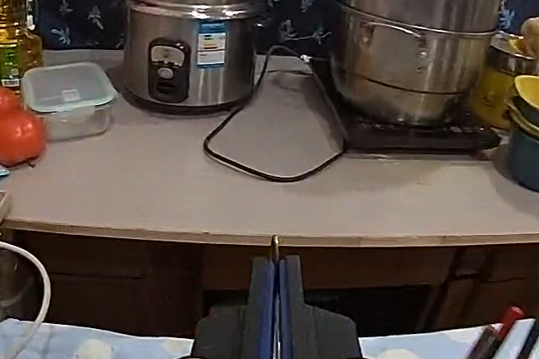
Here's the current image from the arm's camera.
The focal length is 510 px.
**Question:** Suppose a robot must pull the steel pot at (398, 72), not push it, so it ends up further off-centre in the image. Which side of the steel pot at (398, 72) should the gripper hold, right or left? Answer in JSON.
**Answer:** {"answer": "right"}

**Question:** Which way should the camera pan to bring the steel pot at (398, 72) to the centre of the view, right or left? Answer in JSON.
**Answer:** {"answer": "right"}

